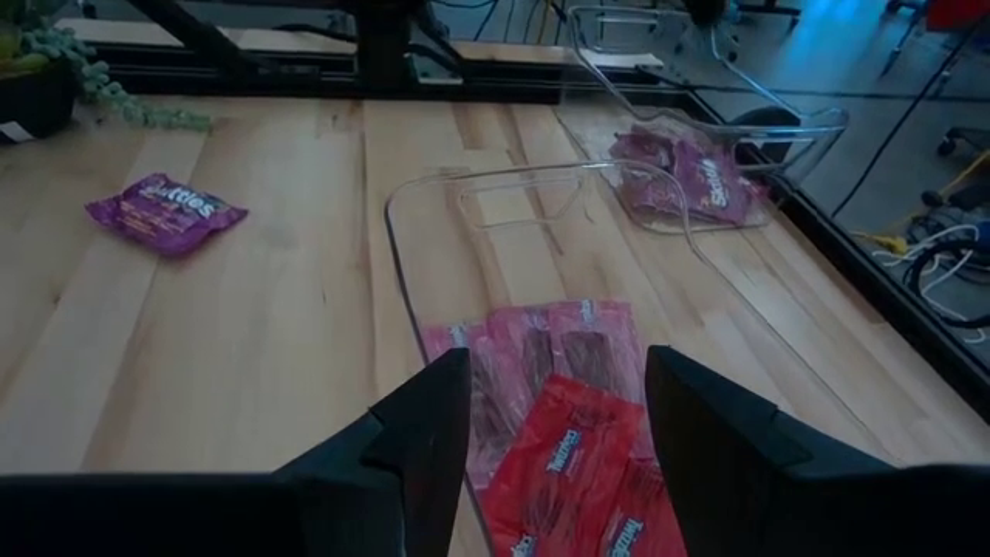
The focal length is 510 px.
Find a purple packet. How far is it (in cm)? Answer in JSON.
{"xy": [160, 214], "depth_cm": 35.0}
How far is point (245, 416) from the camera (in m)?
0.265
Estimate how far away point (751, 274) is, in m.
0.408
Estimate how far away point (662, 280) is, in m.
0.387
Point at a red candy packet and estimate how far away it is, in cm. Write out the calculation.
Pixel: (548, 497)
Edges: (507, 455), (613, 498)
Size in pixels = √((613 - 507)² + (498 - 455)²) = 114 px
Real size ≈ 5.4 cm
Depth = focal length · real size / size in pixels = 510 · 5.4 / 114 = 24.2 cm
